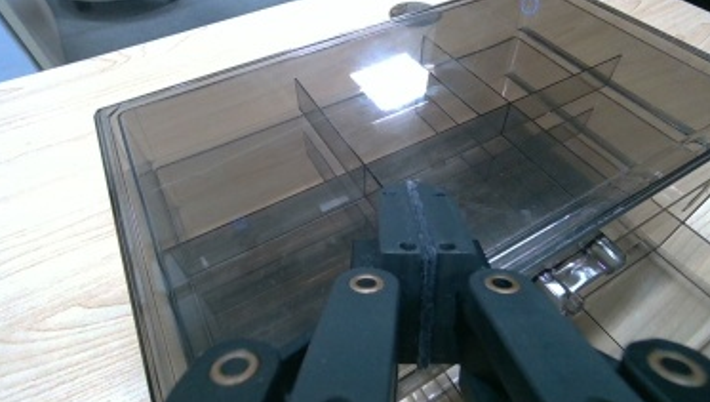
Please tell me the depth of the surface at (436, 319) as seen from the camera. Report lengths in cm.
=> 8.3 cm
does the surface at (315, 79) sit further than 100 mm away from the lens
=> yes
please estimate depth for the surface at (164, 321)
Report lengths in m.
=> 0.104 m
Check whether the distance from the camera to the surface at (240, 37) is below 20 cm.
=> no
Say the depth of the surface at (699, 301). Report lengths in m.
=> 0.208 m
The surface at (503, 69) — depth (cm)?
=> 23.9 cm
